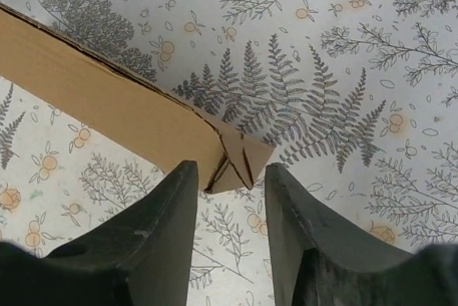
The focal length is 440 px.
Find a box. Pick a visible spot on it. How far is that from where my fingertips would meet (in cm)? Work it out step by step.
Where the fingertips would meet: at (230, 172), depth ≈ 14.9 cm
Box: at (167, 131), depth ≈ 19.3 cm
Forward = object depth - fingertip depth = 19.3 - 14.9 = 4.4 cm
Right of the fingertips ≈ -2.8 cm
Down from the fingertips ≈ -1.3 cm
Distance = √(forward² + right² + down²) = √(4.4² + (-2.8)² + (-1.3)²) = 5.4 cm
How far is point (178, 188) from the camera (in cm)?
11.4
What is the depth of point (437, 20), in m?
0.32
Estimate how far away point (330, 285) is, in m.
0.05
